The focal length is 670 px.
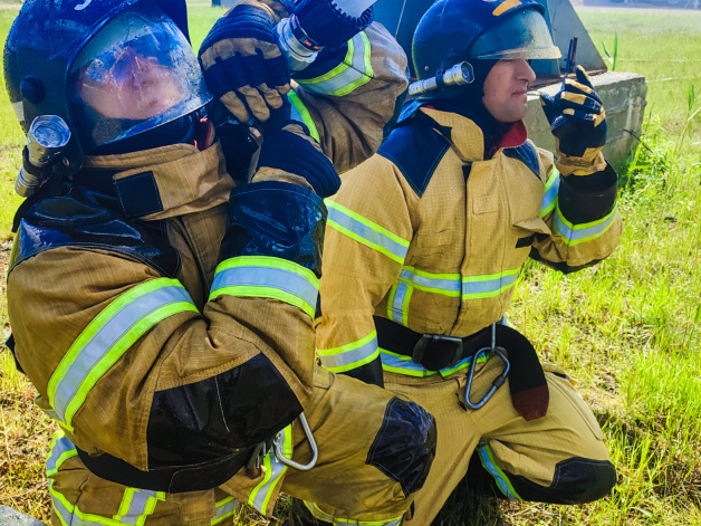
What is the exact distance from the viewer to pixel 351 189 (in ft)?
7.59

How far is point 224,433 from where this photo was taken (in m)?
1.31

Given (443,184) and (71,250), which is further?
(443,184)

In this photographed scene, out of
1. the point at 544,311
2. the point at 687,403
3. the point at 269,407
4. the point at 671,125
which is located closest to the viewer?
the point at 269,407

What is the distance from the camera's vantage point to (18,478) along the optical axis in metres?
2.55

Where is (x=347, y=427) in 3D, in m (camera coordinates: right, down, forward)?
(-0.01, 0.46, 1.90)

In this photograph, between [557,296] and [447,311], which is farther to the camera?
[557,296]

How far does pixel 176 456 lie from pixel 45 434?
1761mm

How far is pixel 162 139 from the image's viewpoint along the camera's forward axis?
1511 mm

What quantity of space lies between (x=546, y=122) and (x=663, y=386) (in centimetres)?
270

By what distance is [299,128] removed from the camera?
1610 mm

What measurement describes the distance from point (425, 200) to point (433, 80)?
440 millimetres

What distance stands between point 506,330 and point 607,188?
637 millimetres

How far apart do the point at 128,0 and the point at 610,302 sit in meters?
3.28

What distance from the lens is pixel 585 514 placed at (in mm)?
2510

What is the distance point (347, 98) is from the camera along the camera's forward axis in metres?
2.10

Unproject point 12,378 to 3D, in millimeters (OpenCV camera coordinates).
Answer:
(-1556, 529, 3059)

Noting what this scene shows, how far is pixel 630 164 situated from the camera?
589cm

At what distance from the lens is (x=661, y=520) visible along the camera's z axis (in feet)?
8.12

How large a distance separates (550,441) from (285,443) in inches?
44.5

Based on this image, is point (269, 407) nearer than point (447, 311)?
Yes

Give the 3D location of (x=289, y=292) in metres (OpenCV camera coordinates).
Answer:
(-0.12, 0.06, 1.34)

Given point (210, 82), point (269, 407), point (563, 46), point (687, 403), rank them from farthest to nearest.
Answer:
point (563, 46)
point (687, 403)
point (210, 82)
point (269, 407)
